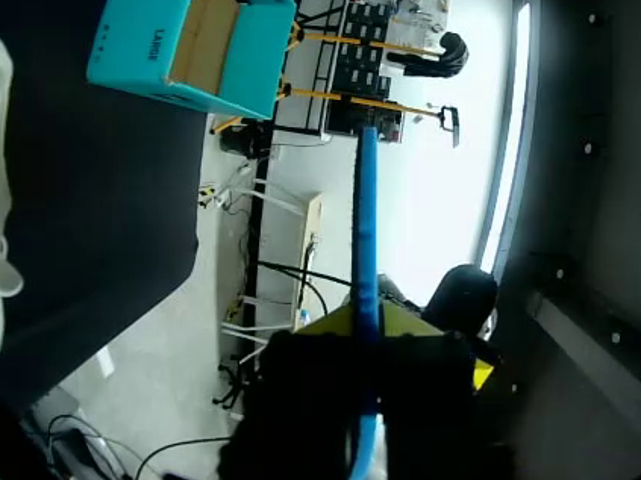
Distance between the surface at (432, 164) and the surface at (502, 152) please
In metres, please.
About 0.752 m apart.
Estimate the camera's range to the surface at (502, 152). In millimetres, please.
That's 2730 mm.
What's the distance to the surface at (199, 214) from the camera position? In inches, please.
Estimated at 89.4 in.
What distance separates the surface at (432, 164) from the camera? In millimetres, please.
2906 mm or so.
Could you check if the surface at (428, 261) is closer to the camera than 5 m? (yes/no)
yes
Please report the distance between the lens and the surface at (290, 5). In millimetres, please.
The camera is 575 mm from the surface at (290, 5).
